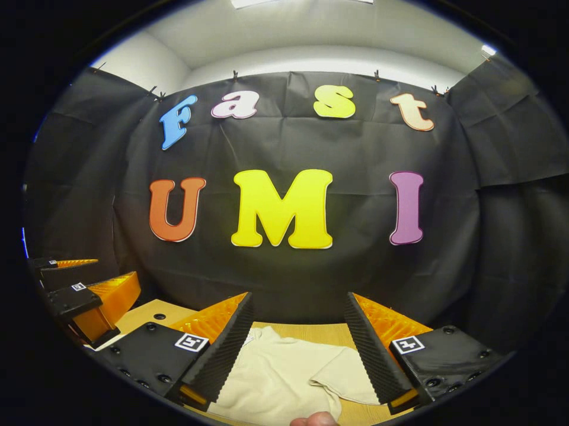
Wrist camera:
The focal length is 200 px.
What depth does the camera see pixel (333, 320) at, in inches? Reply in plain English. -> About 23.6 in from the camera.
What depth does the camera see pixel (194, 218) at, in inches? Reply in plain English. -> About 28.0 in from the camera.
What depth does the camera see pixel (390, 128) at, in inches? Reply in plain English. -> About 25.9 in from the camera.
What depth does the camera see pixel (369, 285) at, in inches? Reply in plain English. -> About 23.4 in from the camera.
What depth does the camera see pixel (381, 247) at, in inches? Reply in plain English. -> About 23.7 in from the camera.
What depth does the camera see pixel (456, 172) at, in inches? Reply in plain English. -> About 22.5 in from the camera.
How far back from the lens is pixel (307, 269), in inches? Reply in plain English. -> 24.7 in.
